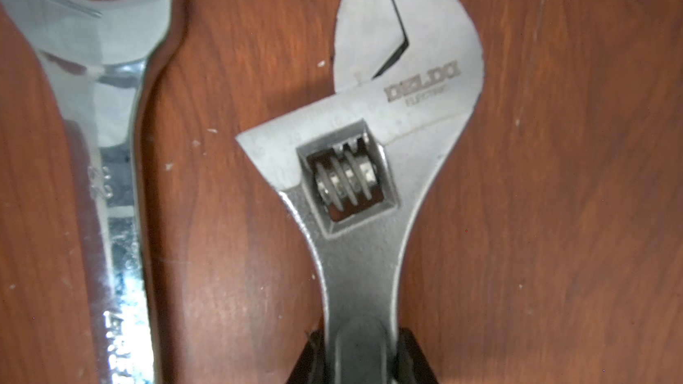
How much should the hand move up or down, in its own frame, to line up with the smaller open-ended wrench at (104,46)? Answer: up 8.8 centimeters
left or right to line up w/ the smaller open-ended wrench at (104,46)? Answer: left
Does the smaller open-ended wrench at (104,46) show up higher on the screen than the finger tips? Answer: yes
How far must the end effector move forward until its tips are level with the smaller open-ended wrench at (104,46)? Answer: approx. 1.7 centimeters
